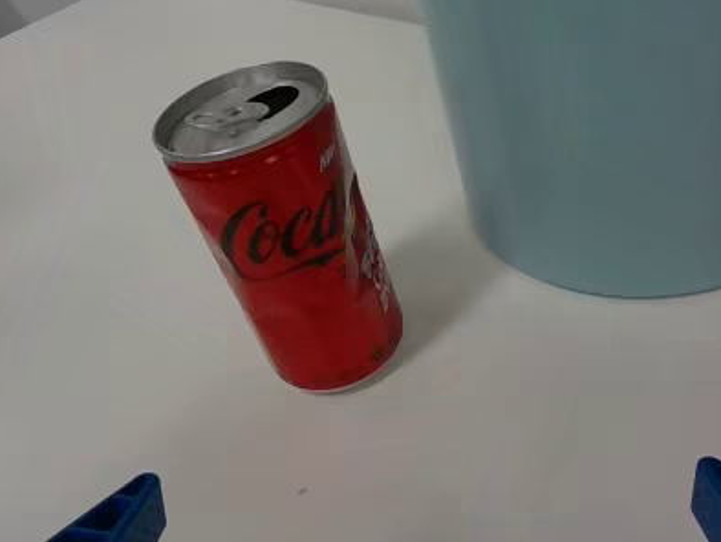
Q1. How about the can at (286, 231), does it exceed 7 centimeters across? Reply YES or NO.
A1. NO

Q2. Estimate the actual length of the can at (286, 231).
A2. approximately 11.1 centimeters

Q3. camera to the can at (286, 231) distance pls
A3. approximately 20.8 centimeters

